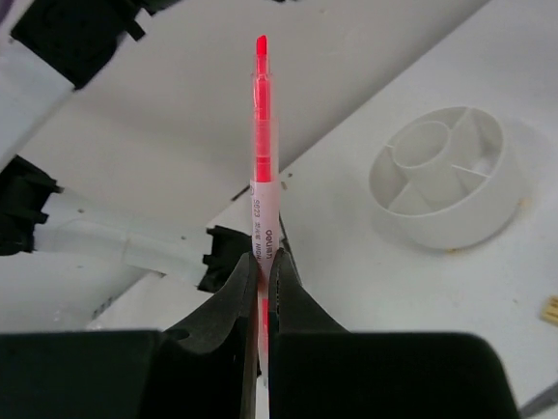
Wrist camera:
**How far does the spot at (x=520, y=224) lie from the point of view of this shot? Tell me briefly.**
The spot at (x=520, y=224) appears at a camera distance of 39.9cm.

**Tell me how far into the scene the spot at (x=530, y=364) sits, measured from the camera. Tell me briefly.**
In this image, the depth of the spot at (x=530, y=364) is roughly 32.6cm.

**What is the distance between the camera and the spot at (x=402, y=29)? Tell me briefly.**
The distance from the camera to the spot at (x=402, y=29) is 67.1cm.

